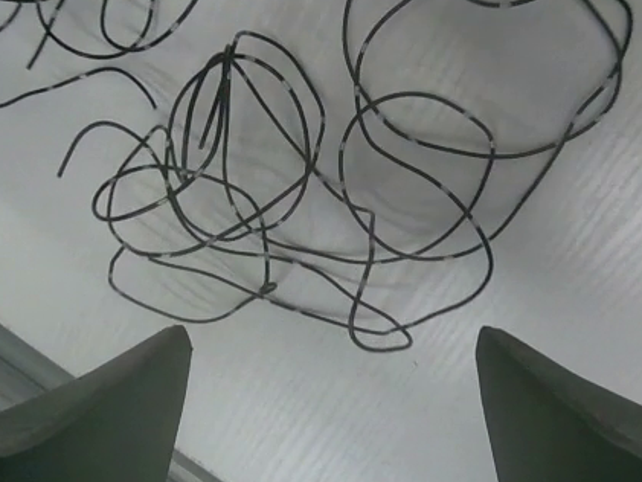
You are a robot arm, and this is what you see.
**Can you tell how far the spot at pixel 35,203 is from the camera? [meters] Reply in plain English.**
Depth: 0.251 metres.

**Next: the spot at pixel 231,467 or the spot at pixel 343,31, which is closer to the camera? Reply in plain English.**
Pretty sure it's the spot at pixel 343,31.

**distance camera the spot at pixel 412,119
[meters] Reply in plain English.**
About 0.200 metres from the camera.

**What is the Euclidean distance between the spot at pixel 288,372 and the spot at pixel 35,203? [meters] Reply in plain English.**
Just about 0.127 metres.

